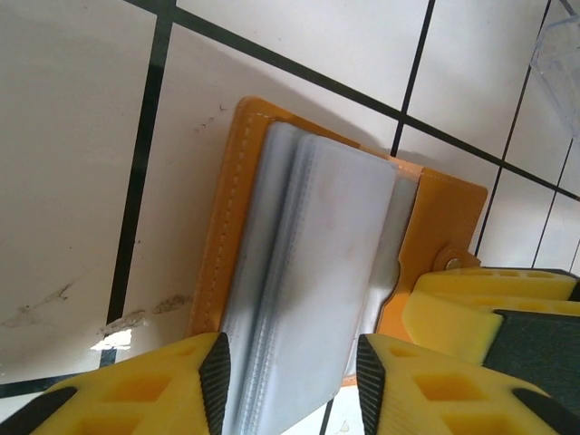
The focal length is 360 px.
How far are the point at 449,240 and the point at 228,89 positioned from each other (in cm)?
12.7

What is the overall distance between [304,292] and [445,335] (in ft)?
0.185

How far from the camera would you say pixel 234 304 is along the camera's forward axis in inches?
4.05

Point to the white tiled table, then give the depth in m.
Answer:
(73, 136), 0.084 m

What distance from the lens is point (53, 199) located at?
84 mm

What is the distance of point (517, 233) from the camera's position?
0.247 meters

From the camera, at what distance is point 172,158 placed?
0.098 m

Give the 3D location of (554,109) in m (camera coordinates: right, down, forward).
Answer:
(0.176, -0.073, 0.235)

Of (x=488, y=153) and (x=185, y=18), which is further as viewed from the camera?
(x=488, y=153)

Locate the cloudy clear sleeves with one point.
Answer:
(317, 246)

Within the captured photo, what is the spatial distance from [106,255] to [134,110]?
38mm

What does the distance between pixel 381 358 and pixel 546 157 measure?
244mm

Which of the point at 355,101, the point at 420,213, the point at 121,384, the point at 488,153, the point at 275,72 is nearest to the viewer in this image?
the point at 121,384

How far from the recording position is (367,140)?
0.141m

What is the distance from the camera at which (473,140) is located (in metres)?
0.186

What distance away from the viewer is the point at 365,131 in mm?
139

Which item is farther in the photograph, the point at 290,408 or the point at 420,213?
the point at 420,213

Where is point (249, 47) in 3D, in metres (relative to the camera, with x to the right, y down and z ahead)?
(-0.011, -0.050, 0.104)

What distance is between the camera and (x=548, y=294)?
14.6cm
